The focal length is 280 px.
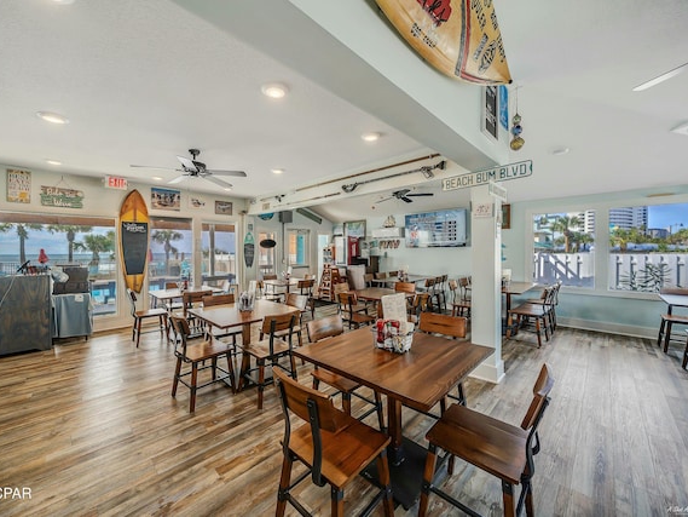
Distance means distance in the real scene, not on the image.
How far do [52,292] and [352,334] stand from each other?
4.95 m

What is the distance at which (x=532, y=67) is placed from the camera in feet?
6.73

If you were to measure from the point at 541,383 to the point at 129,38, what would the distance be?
293cm

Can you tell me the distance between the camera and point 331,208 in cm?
840

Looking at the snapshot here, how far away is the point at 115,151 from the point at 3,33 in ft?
7.11

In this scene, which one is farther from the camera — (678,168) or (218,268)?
(218,268)

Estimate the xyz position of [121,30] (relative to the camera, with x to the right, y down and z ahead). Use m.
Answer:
(-1.29, -1.31, 1.56)

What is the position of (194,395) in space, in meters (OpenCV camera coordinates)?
(-1.36, 1.23, 2.48)

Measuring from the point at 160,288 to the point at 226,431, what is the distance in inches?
173

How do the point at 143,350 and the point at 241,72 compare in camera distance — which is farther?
the point at 143,350

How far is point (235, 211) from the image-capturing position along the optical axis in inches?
257

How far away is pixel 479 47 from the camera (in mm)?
1619

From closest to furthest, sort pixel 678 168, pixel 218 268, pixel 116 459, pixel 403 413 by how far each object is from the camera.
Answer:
pixel 116 459
pixel 403 413
pixel 678 168
pixel 218 268

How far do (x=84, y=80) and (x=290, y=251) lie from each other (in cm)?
639

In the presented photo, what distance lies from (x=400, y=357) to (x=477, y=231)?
2012 mm

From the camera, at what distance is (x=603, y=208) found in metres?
5.30

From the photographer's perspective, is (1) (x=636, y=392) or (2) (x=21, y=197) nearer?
(1) (x=636, y=392)

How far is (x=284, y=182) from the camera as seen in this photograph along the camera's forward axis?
5.16 metres

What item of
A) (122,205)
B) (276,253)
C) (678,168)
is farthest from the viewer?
(276,253)

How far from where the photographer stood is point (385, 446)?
1408mm

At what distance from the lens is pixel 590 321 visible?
5424 mm

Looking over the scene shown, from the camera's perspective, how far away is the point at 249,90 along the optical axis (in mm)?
2189

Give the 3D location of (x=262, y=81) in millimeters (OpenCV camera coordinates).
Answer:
(-616, -1321, 2083)
